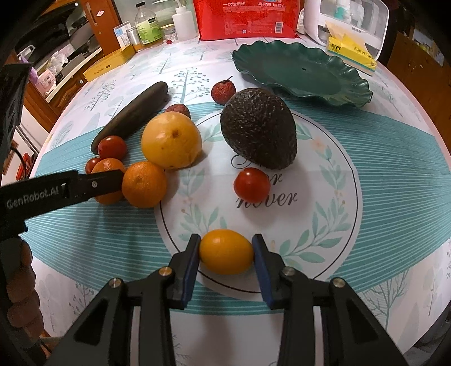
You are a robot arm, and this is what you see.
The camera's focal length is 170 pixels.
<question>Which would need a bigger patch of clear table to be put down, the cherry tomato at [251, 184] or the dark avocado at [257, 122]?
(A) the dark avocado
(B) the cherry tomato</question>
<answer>A</answer>
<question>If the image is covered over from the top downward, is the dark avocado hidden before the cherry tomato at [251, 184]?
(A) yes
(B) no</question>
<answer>A</answer>
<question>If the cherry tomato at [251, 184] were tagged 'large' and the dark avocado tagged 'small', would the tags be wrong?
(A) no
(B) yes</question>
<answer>B</answer>
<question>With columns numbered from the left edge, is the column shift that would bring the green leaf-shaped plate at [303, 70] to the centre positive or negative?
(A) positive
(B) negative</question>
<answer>B</answer>
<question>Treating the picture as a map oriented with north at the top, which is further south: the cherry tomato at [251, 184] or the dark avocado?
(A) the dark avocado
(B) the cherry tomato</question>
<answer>B</answer>
